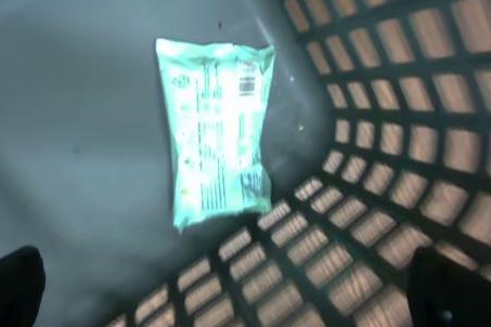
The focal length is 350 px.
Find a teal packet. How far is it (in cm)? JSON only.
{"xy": [216, 76], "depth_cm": 24.4}
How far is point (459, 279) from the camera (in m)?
0.07
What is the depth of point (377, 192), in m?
0.22
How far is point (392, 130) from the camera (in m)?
0.23
